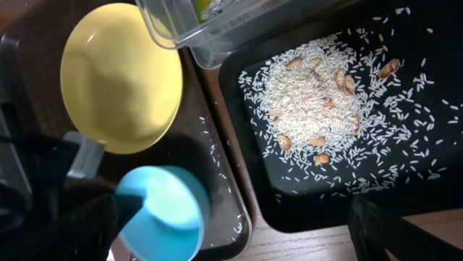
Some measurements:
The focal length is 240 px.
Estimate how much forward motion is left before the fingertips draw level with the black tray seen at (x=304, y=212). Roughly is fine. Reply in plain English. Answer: About 13 cm along the axis.
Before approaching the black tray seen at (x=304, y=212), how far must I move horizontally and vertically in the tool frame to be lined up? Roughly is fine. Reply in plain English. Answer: Shift 8 cm to the right and 12 cm down.
